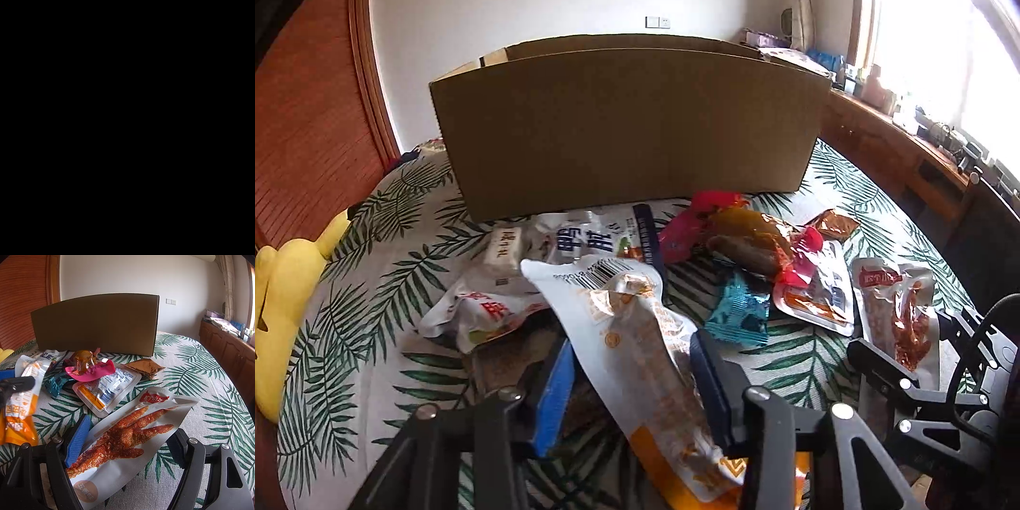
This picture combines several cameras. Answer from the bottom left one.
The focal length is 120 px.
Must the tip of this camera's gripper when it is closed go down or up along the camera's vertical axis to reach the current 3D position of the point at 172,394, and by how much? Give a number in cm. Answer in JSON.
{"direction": "up", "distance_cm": 2.6}

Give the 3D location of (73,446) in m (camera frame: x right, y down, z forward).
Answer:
(-0.036, 0.042, 0.067)

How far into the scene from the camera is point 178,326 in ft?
5.787

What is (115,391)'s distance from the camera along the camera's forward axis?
0.472 ft

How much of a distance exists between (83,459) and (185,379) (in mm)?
175

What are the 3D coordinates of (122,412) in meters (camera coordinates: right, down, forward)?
(-0.005, 0.031, 0.124)

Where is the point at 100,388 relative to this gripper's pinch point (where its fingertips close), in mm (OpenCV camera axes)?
(-31, -32, 14)

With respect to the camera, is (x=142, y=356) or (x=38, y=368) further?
(x=142, y=356)

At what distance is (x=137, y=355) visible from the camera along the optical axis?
235mm

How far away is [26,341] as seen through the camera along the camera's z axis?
2.345 feet

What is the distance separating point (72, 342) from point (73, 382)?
0.122 m

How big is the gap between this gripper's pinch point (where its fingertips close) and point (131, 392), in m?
0.036

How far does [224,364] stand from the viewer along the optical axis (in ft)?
3.581

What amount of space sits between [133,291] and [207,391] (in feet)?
6.452

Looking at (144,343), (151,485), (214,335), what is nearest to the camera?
(151,485)

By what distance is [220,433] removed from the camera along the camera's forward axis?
10.0 cm

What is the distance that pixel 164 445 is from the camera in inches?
3.87

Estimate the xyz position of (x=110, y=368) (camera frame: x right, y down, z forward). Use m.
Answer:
(-0.023, -0.018, 0.157)

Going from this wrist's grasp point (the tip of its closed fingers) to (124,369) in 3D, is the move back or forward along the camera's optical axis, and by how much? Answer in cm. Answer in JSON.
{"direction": "forward", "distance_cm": 3.6}

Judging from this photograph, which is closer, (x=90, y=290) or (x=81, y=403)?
(x=81, y=403)

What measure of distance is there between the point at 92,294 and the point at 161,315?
118.8 cm

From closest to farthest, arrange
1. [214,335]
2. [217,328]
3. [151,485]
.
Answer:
[151,485] < [217,328] < [214,335]

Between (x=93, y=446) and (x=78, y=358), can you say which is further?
(x=78, y=358)

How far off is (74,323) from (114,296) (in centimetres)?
9.5

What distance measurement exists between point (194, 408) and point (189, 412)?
1.2 centimetres

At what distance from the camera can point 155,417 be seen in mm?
95

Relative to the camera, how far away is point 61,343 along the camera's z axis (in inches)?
9.43
